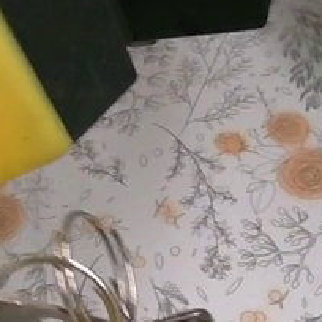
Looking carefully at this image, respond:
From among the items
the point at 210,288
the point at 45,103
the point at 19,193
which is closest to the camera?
the point at 45,103

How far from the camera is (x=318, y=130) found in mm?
415

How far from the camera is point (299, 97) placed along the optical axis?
43.7 cm

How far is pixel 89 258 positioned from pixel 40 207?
55 millimetres

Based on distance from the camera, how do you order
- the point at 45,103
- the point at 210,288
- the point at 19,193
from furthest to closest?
the point at 19,193 > the point at 210,288 > the point at 45,103

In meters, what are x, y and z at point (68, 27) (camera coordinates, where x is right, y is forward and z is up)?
(-0.015, 0.103, 0.022)

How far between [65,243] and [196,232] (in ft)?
0.268

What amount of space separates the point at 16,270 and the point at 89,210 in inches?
2.47

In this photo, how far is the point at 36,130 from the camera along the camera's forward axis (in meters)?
0.097

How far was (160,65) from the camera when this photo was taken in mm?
475

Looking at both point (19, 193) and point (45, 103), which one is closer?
point (45, 103)

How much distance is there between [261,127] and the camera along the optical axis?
423 millimetres

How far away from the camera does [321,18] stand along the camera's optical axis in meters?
0.488

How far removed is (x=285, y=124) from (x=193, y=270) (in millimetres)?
127

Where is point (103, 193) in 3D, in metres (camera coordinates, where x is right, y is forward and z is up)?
(-0.038, 0.401, -0.021)

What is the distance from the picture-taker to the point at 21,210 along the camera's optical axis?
40.0cm

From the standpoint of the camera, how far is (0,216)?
0.398 meters

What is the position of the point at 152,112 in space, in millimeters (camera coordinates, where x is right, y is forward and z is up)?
(-7, 444, 33)

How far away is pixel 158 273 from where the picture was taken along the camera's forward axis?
35.7 centimetres

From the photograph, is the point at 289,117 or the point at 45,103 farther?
the point at 289,117
